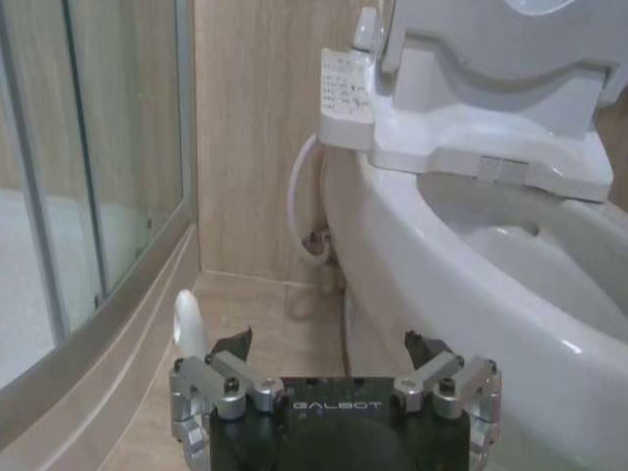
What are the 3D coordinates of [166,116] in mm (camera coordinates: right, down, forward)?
(-359, -218, 789)

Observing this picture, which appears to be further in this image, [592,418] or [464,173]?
[464,173]

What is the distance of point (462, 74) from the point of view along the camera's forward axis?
0.505m

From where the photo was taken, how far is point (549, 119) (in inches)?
20.27

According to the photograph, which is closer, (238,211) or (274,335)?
(274,335)

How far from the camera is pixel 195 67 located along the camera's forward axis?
82.9cm

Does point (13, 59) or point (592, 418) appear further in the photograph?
point (13, 59)

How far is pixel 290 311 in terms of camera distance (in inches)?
35.55

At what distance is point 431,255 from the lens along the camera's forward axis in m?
0.317

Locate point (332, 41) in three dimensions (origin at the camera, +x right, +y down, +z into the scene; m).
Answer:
(0.045, -0.363, 0.803)

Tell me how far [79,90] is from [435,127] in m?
0.509

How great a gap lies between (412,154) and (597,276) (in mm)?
293

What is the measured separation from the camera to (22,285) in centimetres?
43.5

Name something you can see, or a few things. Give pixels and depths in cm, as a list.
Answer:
- bidet control strip (346,86): 44.2 cm
- toilet bowl (492,286): 27.2 cm

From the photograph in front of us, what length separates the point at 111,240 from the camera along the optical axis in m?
0.562

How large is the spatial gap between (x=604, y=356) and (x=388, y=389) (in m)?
0.193

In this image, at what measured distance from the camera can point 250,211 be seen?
0.935 m

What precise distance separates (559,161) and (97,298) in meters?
0.762
